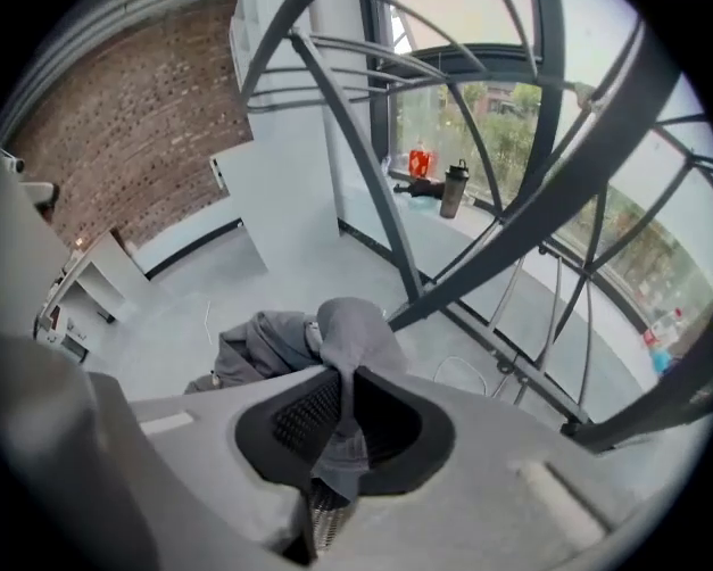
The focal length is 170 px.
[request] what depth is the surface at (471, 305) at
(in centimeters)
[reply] 65.6 cm.
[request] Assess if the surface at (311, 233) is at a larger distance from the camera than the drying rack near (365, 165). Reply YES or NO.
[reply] YES.
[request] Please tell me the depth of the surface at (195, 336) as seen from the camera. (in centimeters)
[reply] 73.8 cm.
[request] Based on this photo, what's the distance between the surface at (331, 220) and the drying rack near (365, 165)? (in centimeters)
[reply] 101.6 cm.
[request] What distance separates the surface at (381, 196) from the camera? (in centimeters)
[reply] 17.8 cm.
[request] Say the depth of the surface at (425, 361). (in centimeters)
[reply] 63.6 cm.
